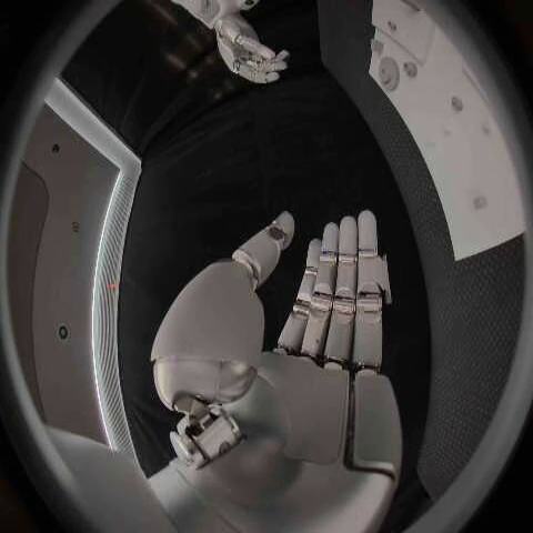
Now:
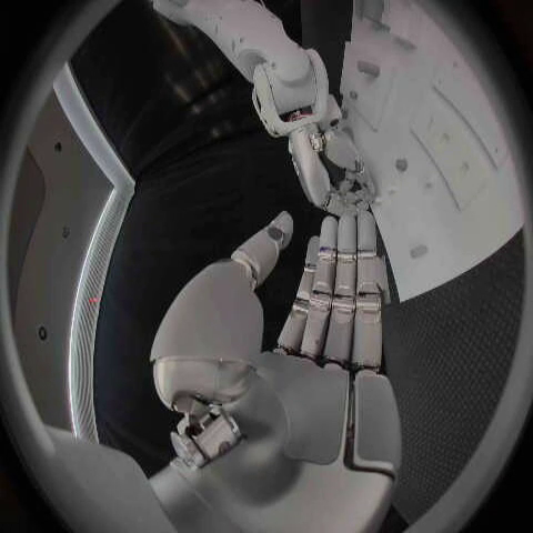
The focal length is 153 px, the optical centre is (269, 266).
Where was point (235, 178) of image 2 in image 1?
[247, 135]
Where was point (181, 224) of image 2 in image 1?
[193, 193]
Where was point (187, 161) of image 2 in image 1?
[192, 129]
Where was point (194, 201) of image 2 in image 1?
[205, 166]
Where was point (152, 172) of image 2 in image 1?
[157, 148]
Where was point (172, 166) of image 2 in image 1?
[177, 136]
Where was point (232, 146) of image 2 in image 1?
[239, 104]
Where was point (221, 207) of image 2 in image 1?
[234, 167]
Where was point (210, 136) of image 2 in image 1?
[212, 98]
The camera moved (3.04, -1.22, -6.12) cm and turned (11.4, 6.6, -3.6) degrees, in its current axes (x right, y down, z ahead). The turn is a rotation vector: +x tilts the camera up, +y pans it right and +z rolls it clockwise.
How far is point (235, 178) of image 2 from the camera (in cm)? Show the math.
Same point in image 1: (247, 135)
Lens distortion: too large to triangulate
Depth ≈ 112.0 cm
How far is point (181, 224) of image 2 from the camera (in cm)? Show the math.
Same point in image 1: (193, 193)
Lens distortion: too large to triangulate
Depth ≈ 98.4 cm
